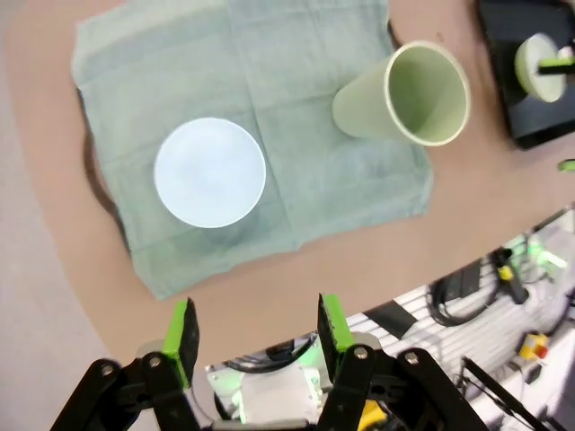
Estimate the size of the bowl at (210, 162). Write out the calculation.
Physical size ≈ 12.3 cm
Edge pixels: (154, 172), (265, 172)
Size in pixels = 265 - 154 = 111 px
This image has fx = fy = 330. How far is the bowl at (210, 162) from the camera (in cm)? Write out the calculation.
Depth = focal length * physical size / size in pixels = 330 * 12.3 / 111 = 36.6 cm
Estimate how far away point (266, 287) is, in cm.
42.7
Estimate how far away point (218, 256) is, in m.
0.381
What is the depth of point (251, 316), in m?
0.433
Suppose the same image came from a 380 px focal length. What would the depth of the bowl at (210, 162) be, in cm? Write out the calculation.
Depth = focal length * physical size / size in pixels = 380 * 12.3 / 111 = 42.1 cm
